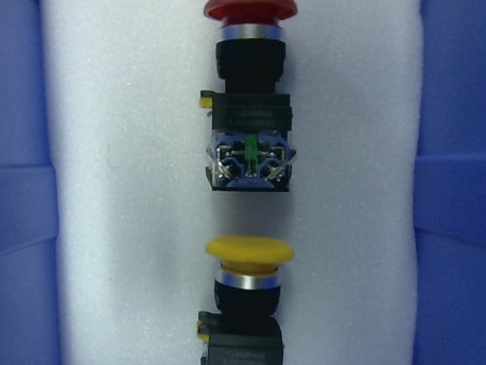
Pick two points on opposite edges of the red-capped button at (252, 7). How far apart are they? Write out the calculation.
Actual size ≈ 3.6 cm
Edges: (204, 9), (296, 7)
Apparent size = √((296 − 204)² + (9 − 7)²) = 92 px
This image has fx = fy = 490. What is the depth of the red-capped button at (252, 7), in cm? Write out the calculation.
Depth = focal length × actual size ÷ apparent size = 490 × 3.6 ÷ 92 = 19.2 cm
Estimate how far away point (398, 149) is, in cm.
22.7
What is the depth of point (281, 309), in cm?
23.8
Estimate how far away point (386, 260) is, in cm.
23.4
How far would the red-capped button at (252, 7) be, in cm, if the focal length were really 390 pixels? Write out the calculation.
Depth = focal length × actual size ÷ apparent size = 390 × 3.6 ÷ 92 = 15.3 cm
